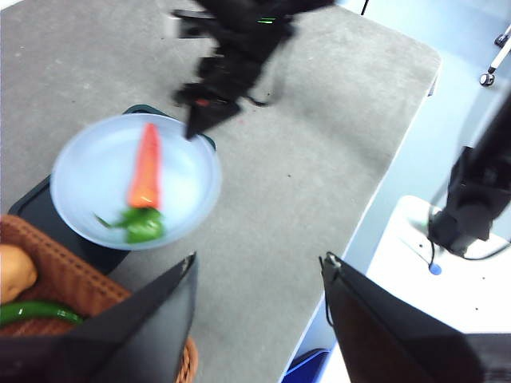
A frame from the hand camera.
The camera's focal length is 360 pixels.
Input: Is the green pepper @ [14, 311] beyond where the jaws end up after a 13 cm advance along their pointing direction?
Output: yes
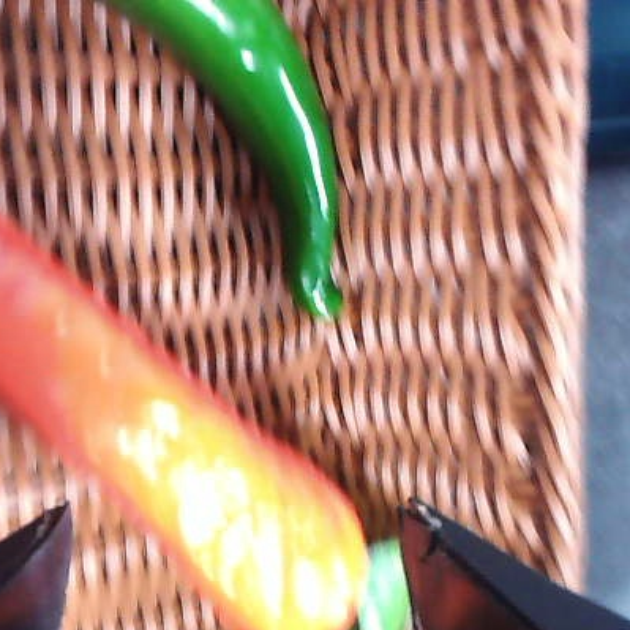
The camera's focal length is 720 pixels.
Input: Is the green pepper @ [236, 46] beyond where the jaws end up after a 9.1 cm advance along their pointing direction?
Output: no
